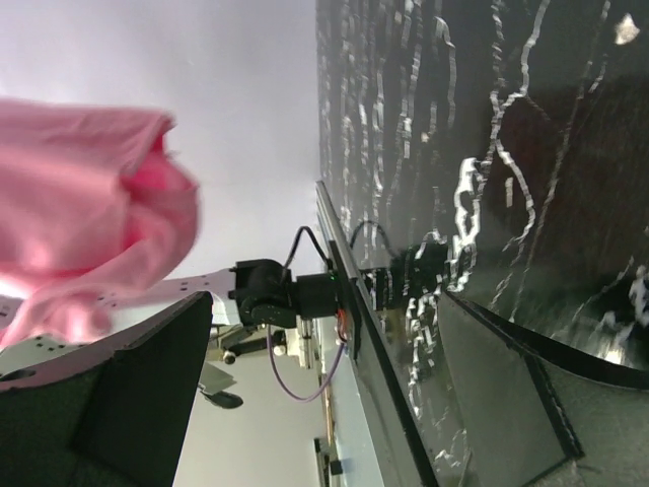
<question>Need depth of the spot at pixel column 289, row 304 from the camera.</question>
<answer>52.0 centimeters</answer>
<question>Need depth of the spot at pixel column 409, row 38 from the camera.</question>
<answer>24.3 centimeters</answer>
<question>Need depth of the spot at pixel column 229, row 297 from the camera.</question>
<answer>49.7 centimeters</answer>
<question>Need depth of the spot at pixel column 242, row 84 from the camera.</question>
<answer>68.4 centimeters</answer>
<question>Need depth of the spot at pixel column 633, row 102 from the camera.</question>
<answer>9.9 centimeters</answer>
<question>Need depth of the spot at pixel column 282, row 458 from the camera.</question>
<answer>224.6 centimeters</answer>
